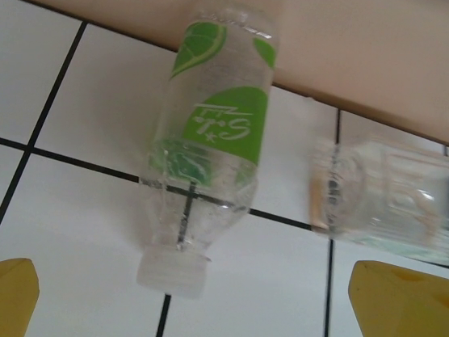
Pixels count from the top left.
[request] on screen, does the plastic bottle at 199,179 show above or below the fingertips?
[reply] above
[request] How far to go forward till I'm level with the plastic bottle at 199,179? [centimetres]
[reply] 6.0 centimetres
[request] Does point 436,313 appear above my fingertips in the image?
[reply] no
